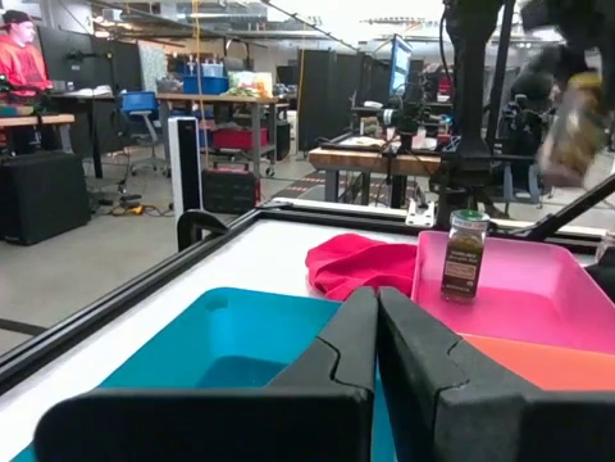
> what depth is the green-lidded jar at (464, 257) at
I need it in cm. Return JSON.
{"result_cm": 48.1}
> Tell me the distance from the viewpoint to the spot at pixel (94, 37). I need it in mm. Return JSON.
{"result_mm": 4344}
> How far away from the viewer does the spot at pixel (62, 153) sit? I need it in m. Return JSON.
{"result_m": 3.309}
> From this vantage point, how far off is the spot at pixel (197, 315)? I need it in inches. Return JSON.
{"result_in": 15.8}
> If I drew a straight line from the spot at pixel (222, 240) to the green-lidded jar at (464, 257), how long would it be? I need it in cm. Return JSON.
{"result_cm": 38.6}
